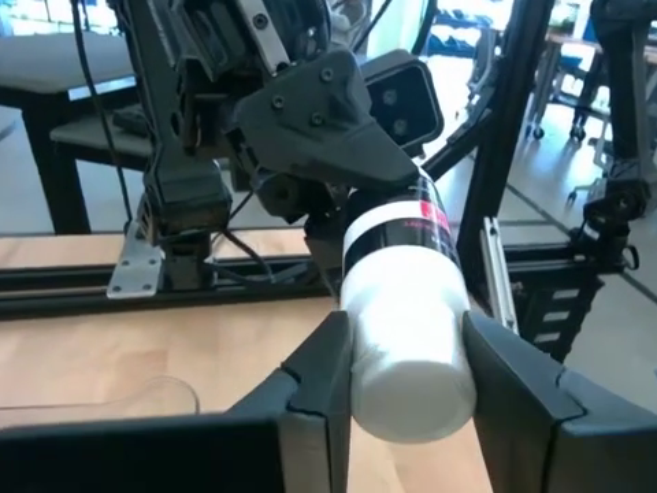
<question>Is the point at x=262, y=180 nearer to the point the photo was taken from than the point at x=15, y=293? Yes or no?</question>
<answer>yes</answer>
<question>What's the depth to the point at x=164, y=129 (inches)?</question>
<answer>approx. 17 inches</answer>
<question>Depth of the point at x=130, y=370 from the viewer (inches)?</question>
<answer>approx. 18 inches</answer>
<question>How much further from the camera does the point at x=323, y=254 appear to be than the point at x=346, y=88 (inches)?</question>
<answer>approx. 1 inch</answer>
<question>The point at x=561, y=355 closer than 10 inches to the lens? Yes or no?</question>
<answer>no</answer>
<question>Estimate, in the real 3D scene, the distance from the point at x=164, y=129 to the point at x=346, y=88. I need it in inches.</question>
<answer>approx. 12 inches</answer>
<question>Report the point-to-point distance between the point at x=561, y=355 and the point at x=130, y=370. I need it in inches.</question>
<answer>approx. 25 inches</answer>
